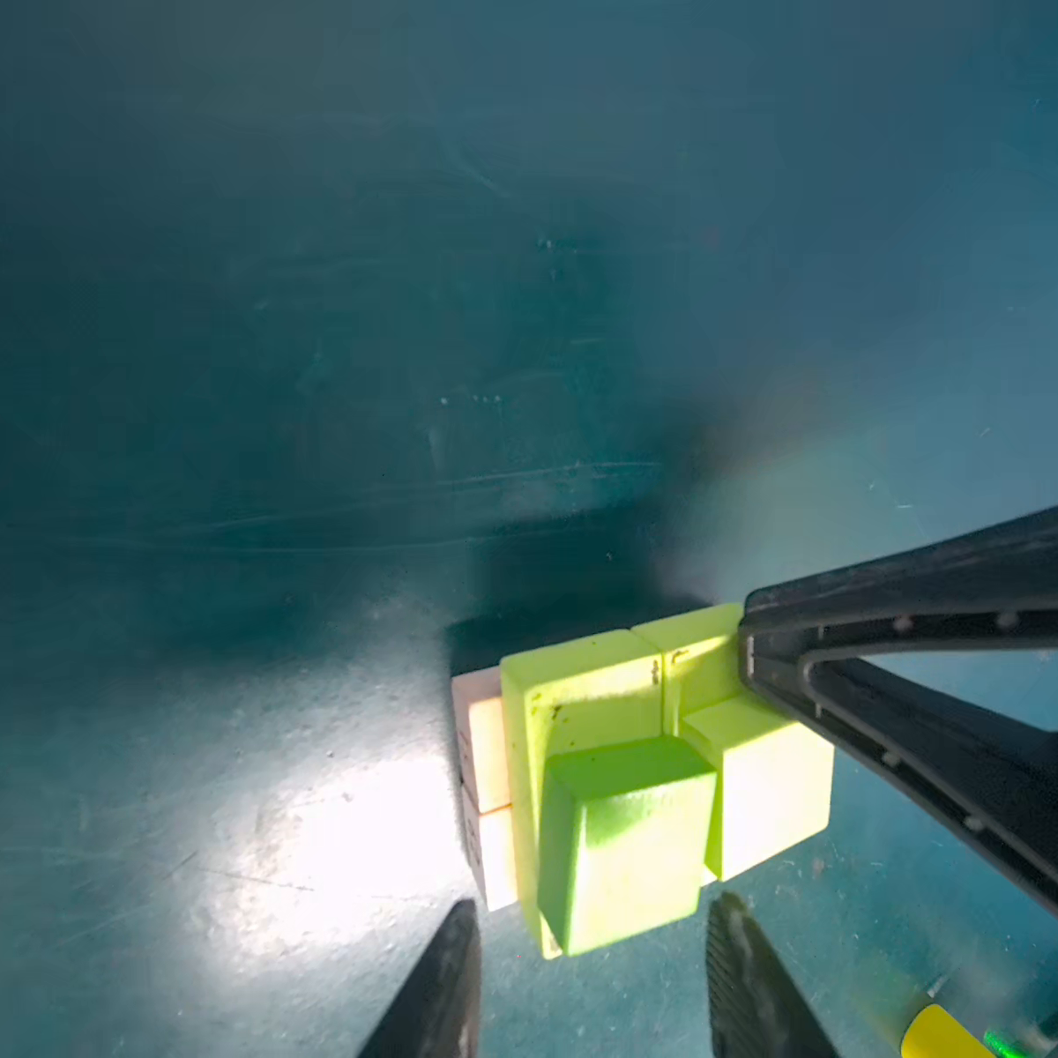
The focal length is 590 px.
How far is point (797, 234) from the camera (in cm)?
14.4
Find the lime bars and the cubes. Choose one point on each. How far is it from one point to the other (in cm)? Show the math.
Lime bars: pixel (584, 689), depth: about 11.4 cm
Cubes: pixel (624, 839), depth: about 10.9 cm
Difference across the image: about 2.6 cm
Depth difference = 11.4 - 10.9 = 0.5 cm
Straight-line distance = sqrt(difference across the image^2 + depth difference^2) = sqrt(2.6^2 + 0.5^2) = 2.6 cm
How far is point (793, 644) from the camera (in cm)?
11.6
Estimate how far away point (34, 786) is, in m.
0.101
